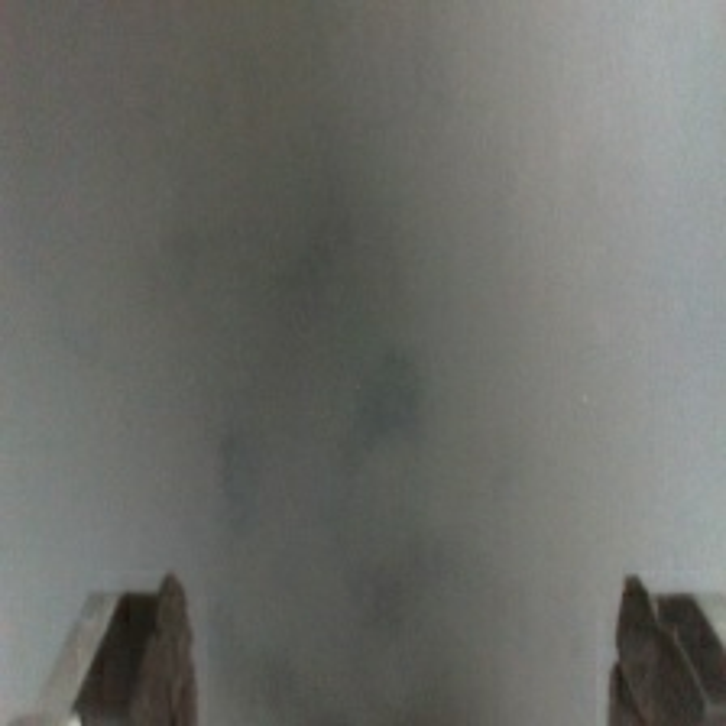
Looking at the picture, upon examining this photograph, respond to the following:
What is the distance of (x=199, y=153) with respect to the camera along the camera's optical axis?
12.8 cm

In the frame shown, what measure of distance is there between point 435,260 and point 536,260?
0.026 metres

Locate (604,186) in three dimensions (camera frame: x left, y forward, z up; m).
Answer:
(-0.060, 0.131, 0.025)

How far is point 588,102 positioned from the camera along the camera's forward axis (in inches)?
5.11

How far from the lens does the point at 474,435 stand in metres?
0.134

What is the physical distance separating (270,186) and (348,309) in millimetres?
26

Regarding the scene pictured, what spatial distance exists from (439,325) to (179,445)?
69mm

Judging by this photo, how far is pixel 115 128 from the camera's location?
0.126 m

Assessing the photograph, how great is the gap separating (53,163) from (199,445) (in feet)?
0.172

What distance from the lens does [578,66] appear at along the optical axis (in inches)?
5.09

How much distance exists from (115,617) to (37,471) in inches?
2.89

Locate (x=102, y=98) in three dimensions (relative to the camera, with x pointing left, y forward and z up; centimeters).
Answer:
(6.5, 12.6, 3.6)

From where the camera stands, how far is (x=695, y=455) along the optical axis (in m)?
0.136

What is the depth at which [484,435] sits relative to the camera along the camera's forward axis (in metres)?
0.134

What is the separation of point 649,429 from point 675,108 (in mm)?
47

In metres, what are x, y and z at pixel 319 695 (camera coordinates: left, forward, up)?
(0.013, 0.138, -0.051)

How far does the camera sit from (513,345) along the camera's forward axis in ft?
0.437

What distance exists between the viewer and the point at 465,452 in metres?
0.135
